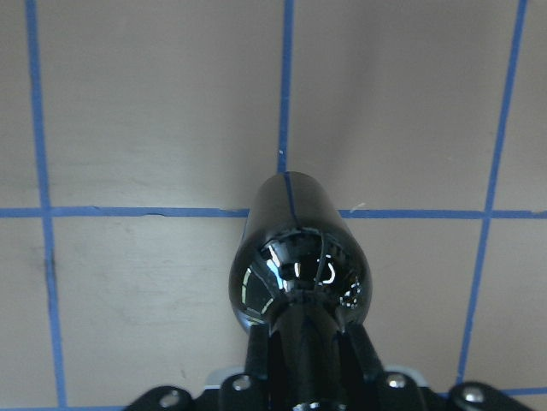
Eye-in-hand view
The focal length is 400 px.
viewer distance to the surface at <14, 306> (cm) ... 42.4
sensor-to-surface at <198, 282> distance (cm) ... 43.8
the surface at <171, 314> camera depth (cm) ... 44.3
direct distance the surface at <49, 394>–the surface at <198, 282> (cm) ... 21.7
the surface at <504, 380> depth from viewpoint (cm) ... 50.6
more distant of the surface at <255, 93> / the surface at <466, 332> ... surface at <466, 332>
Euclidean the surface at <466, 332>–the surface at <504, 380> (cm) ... 9.5
